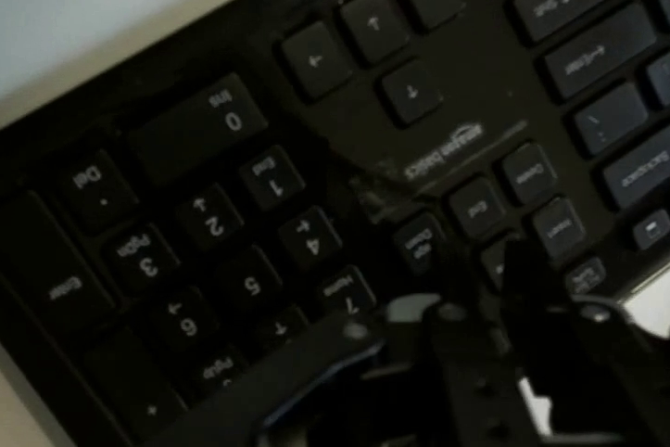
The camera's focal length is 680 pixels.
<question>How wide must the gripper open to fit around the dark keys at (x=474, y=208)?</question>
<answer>I'd put it at 15 millimetres.</answer>
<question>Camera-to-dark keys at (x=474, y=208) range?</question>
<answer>194 millimetres from the camera.</answer>
